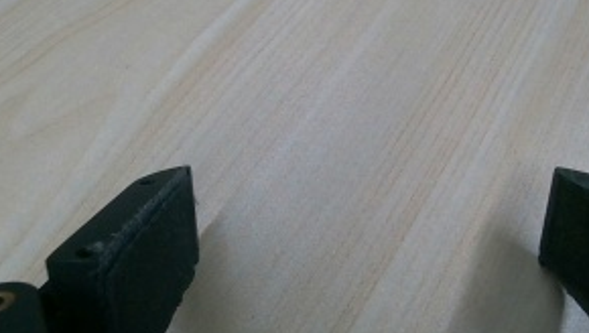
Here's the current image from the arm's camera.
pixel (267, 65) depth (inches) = 5
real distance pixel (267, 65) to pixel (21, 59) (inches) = 3
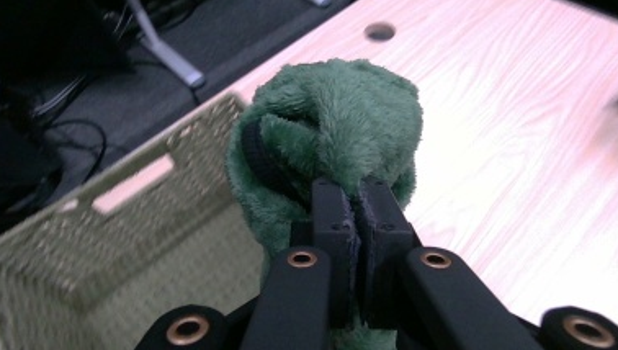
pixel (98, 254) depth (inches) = 15
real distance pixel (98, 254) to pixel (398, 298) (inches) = 15
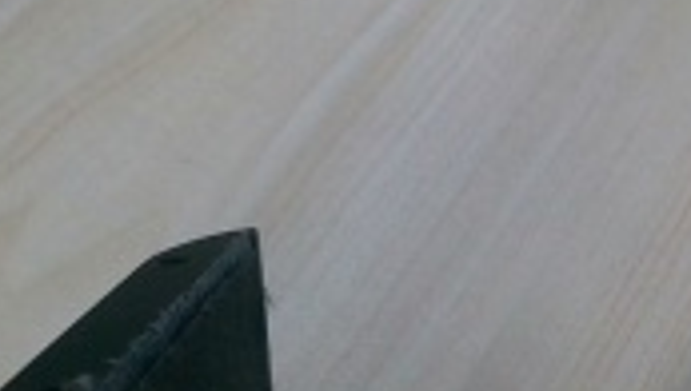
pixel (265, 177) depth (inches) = 6
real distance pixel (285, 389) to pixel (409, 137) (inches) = 2
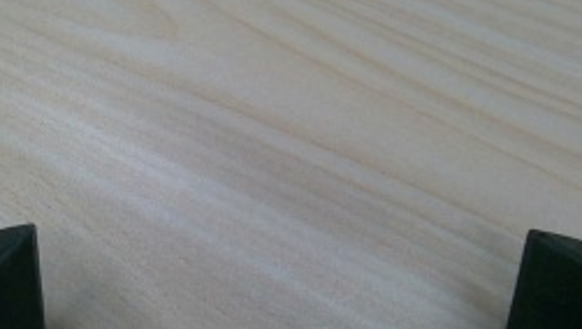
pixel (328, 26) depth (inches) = 6
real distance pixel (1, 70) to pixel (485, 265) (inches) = 5
